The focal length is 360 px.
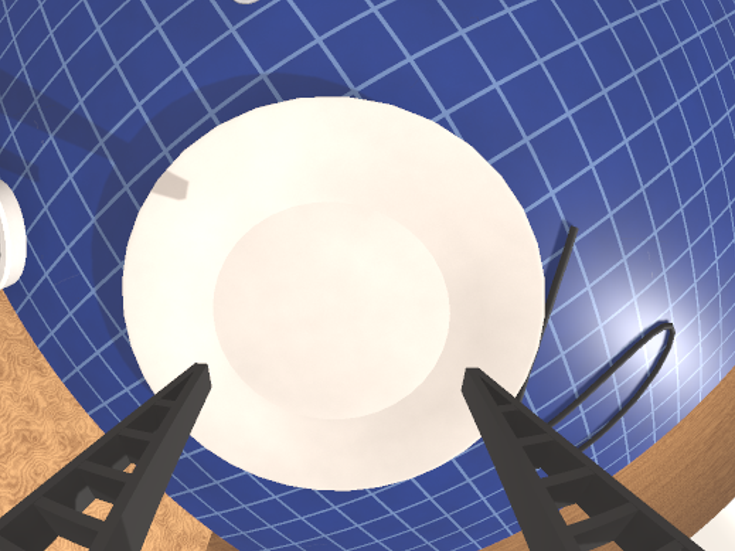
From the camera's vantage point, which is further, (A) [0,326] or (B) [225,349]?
(A) [0,326]

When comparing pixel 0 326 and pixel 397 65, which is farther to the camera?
pixel 0 326

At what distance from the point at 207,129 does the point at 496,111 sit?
0.161 meters

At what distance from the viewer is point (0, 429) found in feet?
0.927

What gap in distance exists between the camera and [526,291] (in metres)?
0.189

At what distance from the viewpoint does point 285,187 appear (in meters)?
0.180

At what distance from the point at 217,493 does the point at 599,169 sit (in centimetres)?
38.0

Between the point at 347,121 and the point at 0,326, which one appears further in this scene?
the point at 0,326

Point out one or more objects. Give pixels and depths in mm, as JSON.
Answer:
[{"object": "plate", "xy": [333, 289], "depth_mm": 202}]

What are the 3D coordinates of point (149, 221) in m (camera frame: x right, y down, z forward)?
(-0.115, -0.027, 0.167)

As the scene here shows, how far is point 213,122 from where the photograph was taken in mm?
175

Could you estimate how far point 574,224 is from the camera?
201 mm

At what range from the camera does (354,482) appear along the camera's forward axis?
0.737ft

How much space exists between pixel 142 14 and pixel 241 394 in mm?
250

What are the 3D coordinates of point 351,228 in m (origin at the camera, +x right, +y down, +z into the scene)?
(-0.008, -0.025, 0.192)

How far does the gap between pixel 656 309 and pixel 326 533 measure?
0.338 meters

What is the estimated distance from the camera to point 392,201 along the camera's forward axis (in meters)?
0.186

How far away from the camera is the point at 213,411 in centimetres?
21.2
